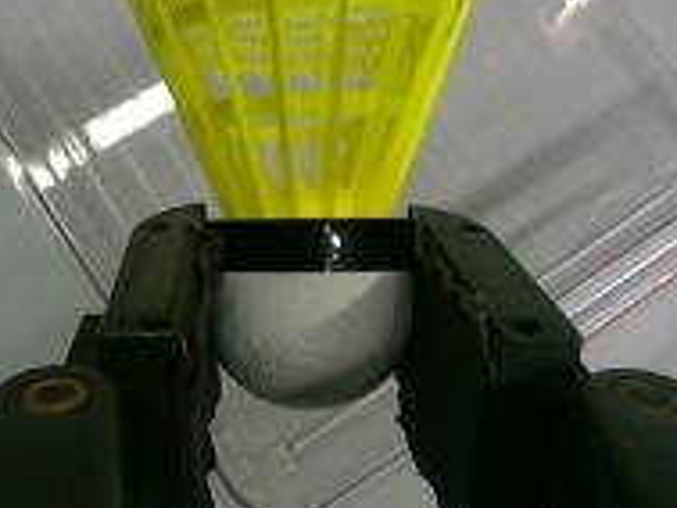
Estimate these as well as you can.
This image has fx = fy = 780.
deeper object, point (16, 166) vs point (263, 248): point (16, 166)
camera depth of the yellow shuttlecock located at (309, 51): 0.09 m
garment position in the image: no garment visible
depth to point (77, 209): 0.19 m
